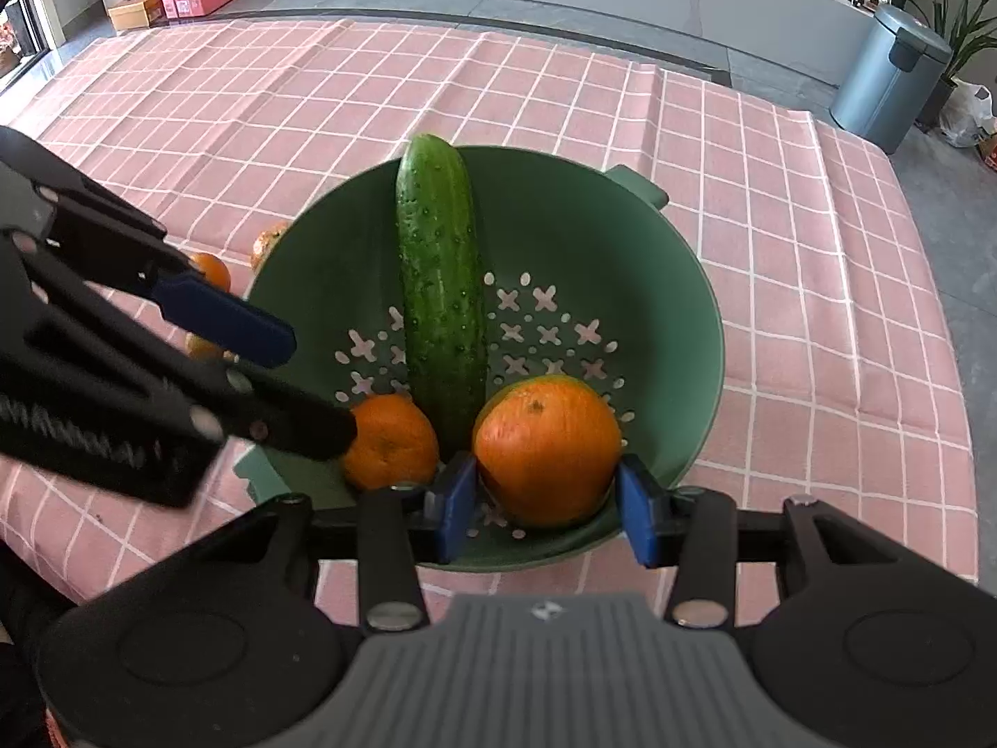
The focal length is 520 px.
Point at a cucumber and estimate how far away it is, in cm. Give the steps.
Position in the image: (438, 250)
Opposite edges: (403, 299), (482, 294)
Size in pixels = √((482 - 403)² + (299 - 294)²) = 79 px
Real size ≈ 3.5 cm
Depth = focal length × real size / size in pixels = 520 × 3.5 / 79 = 23.0 cm
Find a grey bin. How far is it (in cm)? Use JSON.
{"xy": [902, 62], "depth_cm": 97.1}
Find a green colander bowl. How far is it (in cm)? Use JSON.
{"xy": [597, 291], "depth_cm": 27.7}
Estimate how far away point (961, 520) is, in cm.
24.8
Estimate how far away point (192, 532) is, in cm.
20.6
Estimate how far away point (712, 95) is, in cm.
45.4
